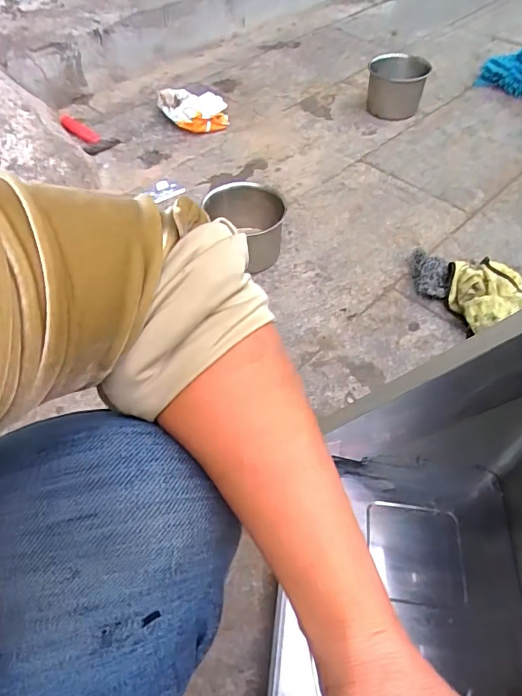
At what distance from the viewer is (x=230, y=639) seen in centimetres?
53.2

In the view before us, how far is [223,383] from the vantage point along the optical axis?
22.4 centimetres

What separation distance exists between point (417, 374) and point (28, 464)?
376 millimetres

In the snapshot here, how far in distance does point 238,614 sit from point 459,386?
0.364 meters

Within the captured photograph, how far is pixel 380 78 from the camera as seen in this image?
1308mm

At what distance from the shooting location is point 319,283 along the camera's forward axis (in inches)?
34.94

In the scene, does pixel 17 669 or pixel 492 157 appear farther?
pixel 492 157

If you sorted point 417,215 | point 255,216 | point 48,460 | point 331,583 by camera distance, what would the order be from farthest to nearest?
point 417,215
point 255,216
point 48,460
point 331,583

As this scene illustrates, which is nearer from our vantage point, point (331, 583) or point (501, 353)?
point (331, 583)

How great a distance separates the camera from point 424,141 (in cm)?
124.6

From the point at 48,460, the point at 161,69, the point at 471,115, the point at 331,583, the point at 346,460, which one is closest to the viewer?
the point at 331,583

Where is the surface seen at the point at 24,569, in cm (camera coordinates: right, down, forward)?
(-10.2, 9.5, 20.1)

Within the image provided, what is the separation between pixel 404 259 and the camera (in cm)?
92.4

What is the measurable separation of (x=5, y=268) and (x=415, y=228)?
968mm

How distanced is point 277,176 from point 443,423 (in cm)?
78.6

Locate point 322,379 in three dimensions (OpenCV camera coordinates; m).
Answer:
(0.099, 0.051, 0.752)

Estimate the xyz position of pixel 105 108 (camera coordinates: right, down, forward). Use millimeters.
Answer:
(-454, -700, 1364)

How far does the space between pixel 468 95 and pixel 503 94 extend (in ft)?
0.357

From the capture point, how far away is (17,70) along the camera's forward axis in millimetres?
1201

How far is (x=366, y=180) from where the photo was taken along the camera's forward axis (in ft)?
3.688

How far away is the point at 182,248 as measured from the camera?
0.736 ft

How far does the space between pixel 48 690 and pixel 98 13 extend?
182.3 cm

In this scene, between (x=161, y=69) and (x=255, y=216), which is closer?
(x=255, y=216)
